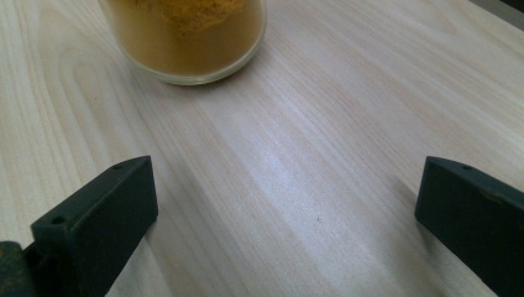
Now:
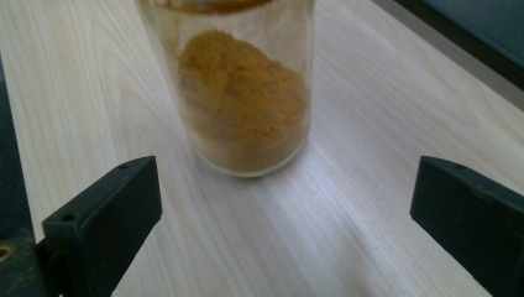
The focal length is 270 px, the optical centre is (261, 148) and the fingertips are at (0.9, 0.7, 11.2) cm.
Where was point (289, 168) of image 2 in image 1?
[244, 79]
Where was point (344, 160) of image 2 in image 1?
[310, 70]
